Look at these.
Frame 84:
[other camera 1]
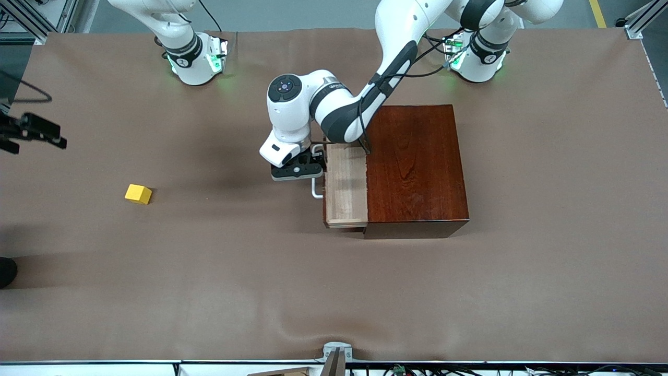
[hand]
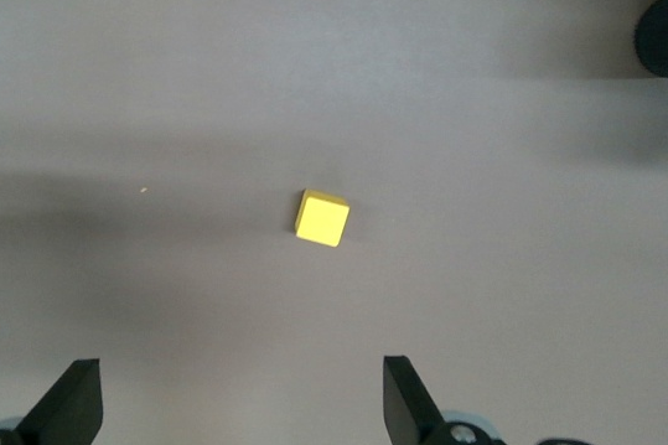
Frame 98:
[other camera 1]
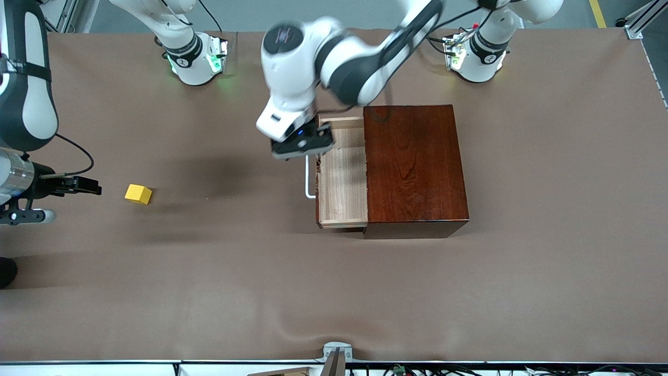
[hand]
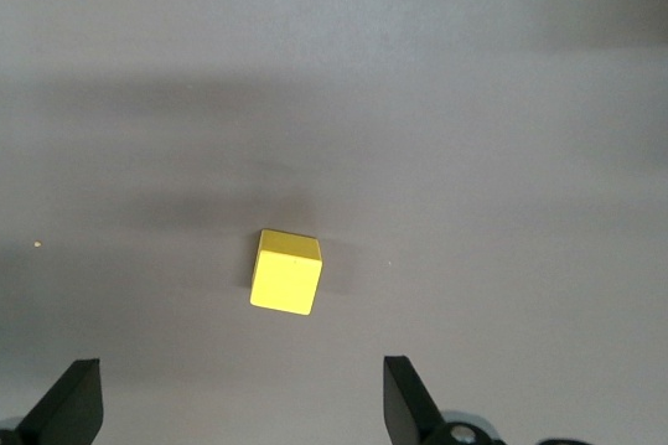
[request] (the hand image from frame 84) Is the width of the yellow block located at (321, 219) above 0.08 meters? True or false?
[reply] False.
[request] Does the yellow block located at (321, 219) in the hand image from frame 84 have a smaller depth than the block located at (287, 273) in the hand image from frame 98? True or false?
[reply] False.
